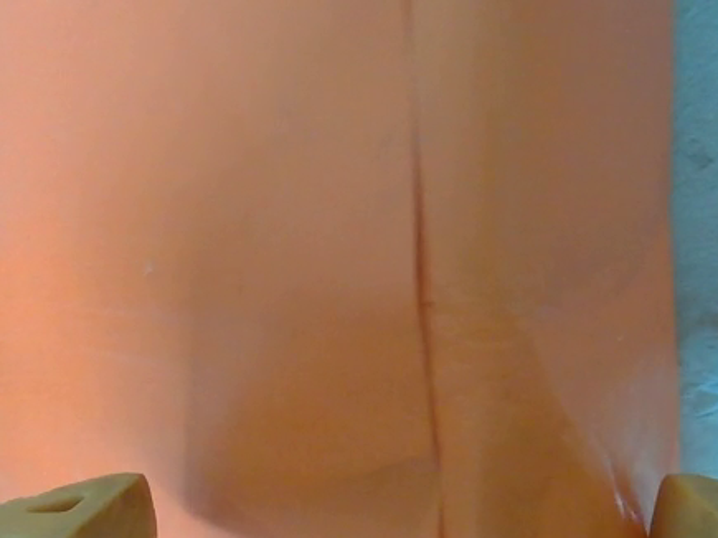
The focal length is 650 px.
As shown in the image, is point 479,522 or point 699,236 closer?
point 479,522

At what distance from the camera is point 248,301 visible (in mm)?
99

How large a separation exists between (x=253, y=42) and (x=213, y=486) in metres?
0.070

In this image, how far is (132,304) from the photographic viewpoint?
0.362 feet

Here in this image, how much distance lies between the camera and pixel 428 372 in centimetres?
8.9

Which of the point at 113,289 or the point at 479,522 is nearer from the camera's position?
the point at 479,522

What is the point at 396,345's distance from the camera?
0.090 m

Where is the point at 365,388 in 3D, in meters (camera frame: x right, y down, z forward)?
(0.001, 0.017, 0.093)

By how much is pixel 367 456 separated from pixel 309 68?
55 mm

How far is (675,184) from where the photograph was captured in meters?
0.114

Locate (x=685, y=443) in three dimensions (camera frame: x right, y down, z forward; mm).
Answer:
(64, 34, 123)

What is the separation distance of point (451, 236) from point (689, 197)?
0.179 ft

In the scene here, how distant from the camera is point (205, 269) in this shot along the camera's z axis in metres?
0.101

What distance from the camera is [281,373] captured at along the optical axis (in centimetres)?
9.8

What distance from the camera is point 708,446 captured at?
120mm

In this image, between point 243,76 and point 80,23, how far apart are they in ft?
0.111

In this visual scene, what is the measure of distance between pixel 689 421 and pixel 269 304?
84mm

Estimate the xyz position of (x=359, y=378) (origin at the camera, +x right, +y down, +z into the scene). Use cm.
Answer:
(0.0, 1.6, 9.3)

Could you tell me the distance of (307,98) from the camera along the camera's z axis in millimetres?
89

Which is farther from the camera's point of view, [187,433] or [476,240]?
[187,433]
